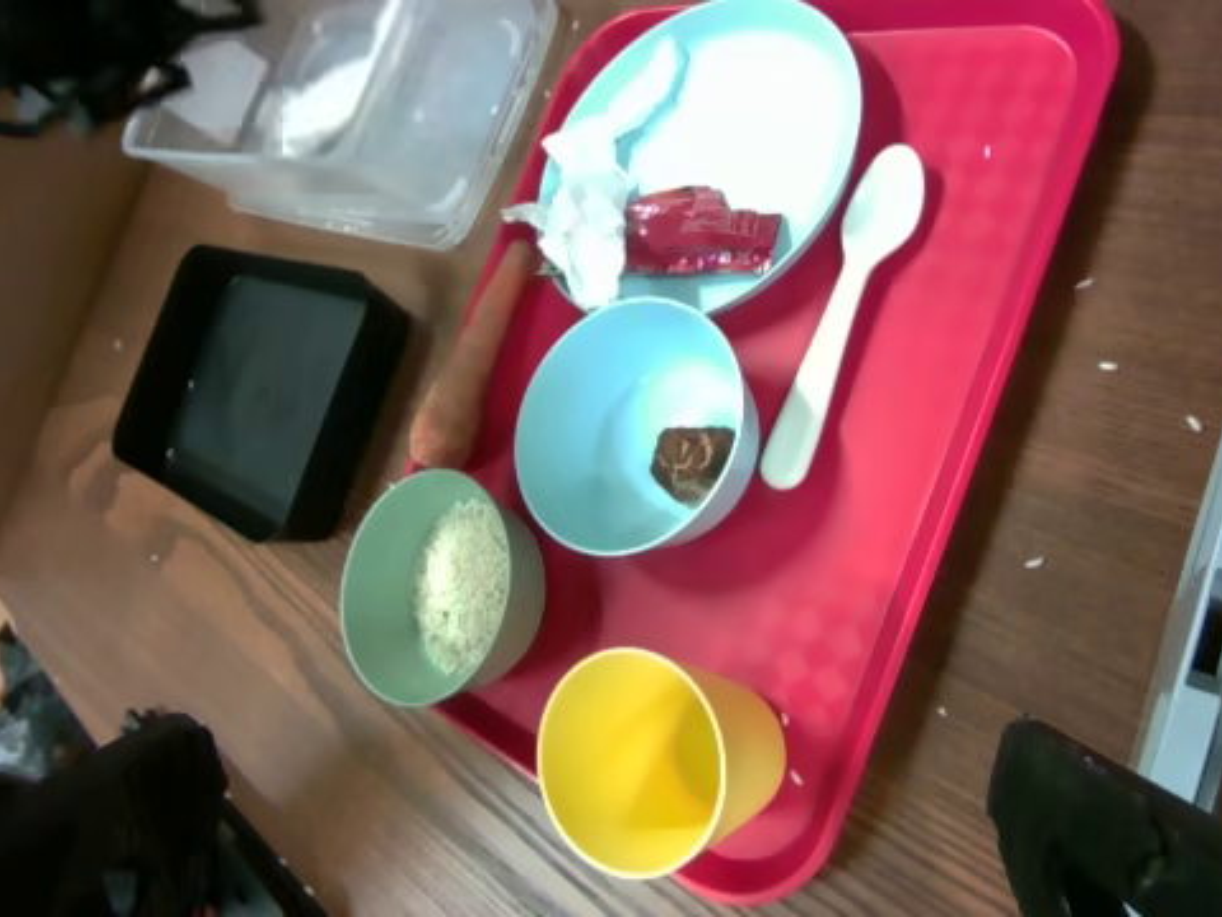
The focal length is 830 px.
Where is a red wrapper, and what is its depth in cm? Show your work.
Position in the image: (691, 238)
Edges: (627, 230), (780, 230)
Apparent size = 780 - 627 = 153 px
Real size ≈ 7.8 cm
Distance from the camera = focal length × real size / apparent size = 830 × 7.8 / 153 = 42.3 cm
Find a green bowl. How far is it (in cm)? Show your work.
Position in the image: (390, 663)
Edges: (442, 472), (442, 699)
Apparent size = 699 - 472 = 227 px
Real size ≈ 11.9 cm
Distance from the camera = focal length × real size / apparent size = 830 × 11.9 / 227 = 43.5 cm
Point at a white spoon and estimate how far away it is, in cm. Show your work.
Position in the image: (889, 199)
Edges: (765, 480), (910, 152)
Apparent size = √((910 - 765)² + (480 - 152)²) = 359 px
Real size ≈ 15.7 cm
Distance from the camera = focal length × real size / apparent size = 830 × 15.7 / 359 = 36.3 cm
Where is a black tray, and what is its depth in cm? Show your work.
Position in the image: (278, 340)
Edges: (211, 512), (306, 265)
Apparent size = √((306 - 211)² + (512 - 265)²) = 265 px
Real size ≈ 19.8 cm
Distance from the camera = focal length × real size / apparent size = 830 × 19.8 / 265 = 62.0 cm
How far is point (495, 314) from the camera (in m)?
0.47
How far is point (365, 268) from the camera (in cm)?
59.0
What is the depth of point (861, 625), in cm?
33.4
